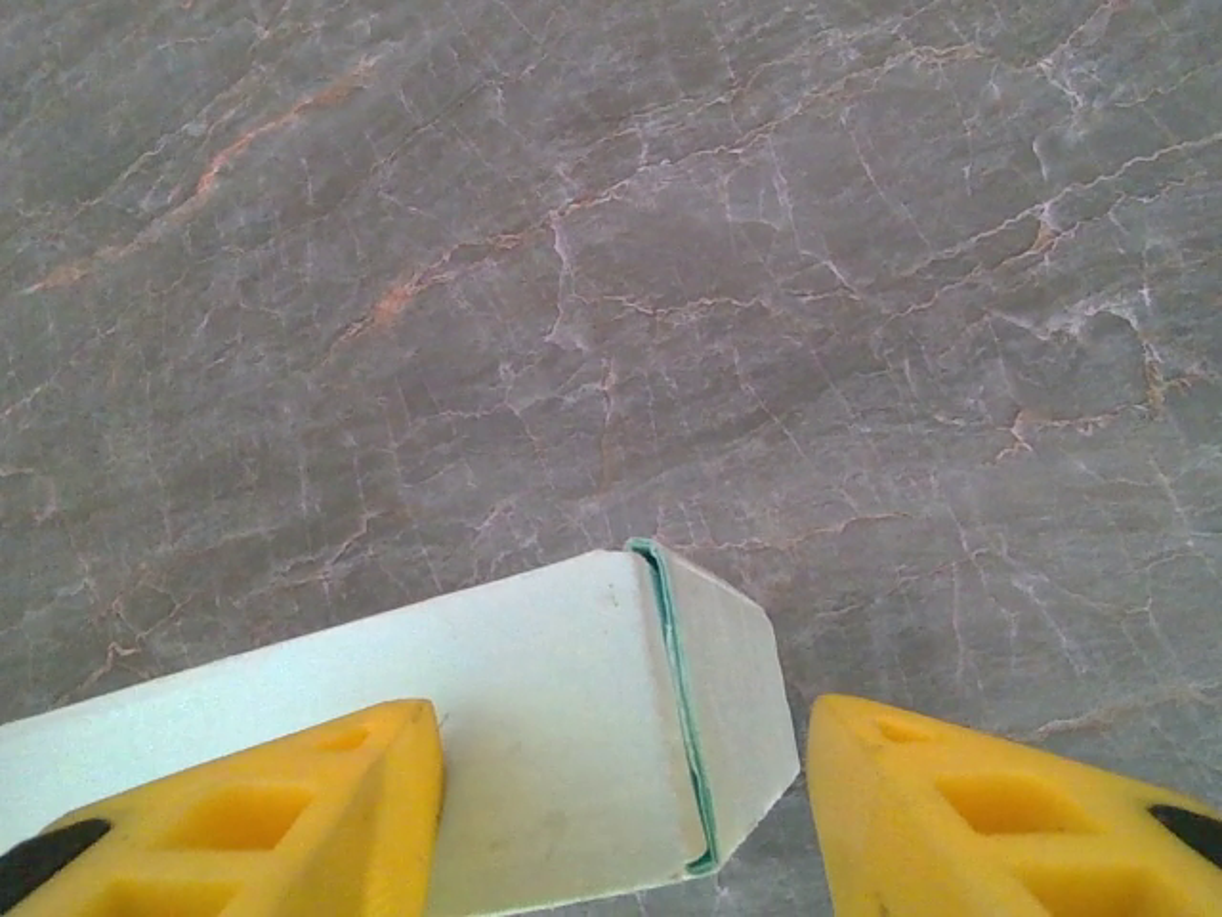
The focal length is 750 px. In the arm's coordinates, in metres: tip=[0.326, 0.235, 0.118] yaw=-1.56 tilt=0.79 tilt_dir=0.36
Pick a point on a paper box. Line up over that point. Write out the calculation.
Paper box: pixel (604, 686)
Spot straight below the gripper: (621, 733)
Gap right in the picture ≈ -0.002 m
Gap up in the picture ≈ 0.006 m
Picture right, in the arm's axes = (cos(yaw), sin(yaw)) = (cos(-1.56), sin(-1.56)) = (0.011, -1.000)
Picture up, in the arm's axes = (-sin(yaw), cos(yaw)) = (1.000, 0.011)
Move = gap right × picture right + gap up × picture up = -0.002 × (0.011, -1.000) + 0.006 × (1.000, 0.011) = (0.006, 0.002) m
New position = tip + move = (0.326, 0.235) + (0.006, 0.002) = (0.332, 0.237) m
Distance to move = √(0.006² + 0.002²) = 0.006 m
Lined up before the move (within 0.02 m)? 0.006 < 0.02, so yes
